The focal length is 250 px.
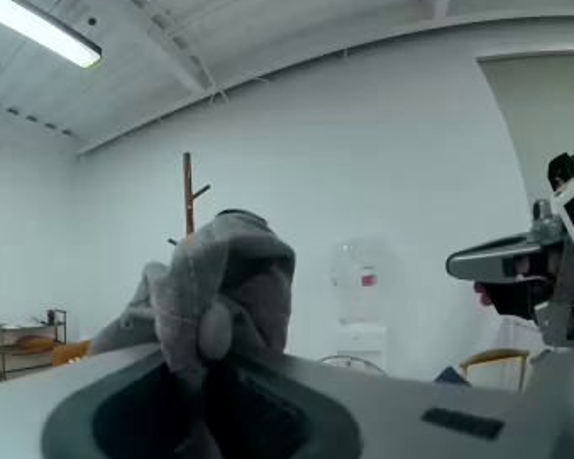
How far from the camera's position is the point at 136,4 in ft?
3.543

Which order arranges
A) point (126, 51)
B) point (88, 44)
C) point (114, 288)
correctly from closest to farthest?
1. point (88, 44)
2. point (126, 51)
3. point (114, 288)

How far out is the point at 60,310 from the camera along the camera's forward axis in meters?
1.770

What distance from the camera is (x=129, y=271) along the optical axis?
2.037 meters

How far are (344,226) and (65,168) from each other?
116.51 inches

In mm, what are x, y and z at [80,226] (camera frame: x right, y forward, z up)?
(-2285, 2238, 18)

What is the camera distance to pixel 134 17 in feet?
3.515

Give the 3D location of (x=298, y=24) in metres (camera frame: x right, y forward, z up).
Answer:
(0.194, 1.642, 1.487)

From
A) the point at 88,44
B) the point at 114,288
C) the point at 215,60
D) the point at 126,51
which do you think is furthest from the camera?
the point at 114,288

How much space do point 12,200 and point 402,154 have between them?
3366 millimetres

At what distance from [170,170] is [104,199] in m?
0.919

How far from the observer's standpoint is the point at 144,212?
2.079 m

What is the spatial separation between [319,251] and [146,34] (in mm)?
1799

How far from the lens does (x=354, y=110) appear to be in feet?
5.904

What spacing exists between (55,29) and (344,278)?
2.137 m

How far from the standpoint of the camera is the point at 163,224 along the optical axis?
2.025 metres

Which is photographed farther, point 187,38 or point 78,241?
point 78,241

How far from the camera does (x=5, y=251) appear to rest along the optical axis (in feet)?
4.662

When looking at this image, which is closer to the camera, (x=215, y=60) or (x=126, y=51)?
(x=126, y=51)

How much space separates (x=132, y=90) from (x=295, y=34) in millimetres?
1495

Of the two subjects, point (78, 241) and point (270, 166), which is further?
point (78, 241)

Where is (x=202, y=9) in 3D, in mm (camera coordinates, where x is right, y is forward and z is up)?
(-438, 1307, 1470)

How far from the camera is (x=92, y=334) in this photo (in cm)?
203.6
